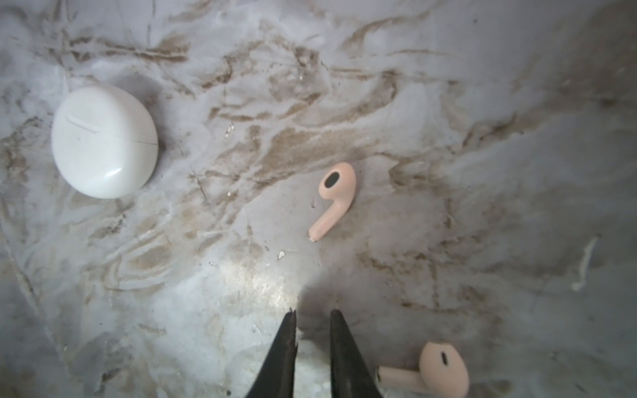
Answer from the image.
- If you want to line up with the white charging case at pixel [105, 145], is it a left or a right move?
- From what I can see, left.
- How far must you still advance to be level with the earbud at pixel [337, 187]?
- Something like 1.1 cm.
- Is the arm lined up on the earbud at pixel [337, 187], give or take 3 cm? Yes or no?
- No.
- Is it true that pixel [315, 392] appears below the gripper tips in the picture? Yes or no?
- Yes.
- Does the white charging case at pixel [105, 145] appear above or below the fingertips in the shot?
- In the shot, the white charging case at pixel [105, 145] is above the fingertips.
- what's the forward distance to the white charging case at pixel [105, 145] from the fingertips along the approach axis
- The white charging case at pixel [105, 145] is 3.6 cm ahead.
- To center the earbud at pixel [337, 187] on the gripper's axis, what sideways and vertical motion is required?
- To center the earbud at pixel [337, 187] on the tool axis, the gripper moves 0.9 cm to the right and 5.4 cm up.
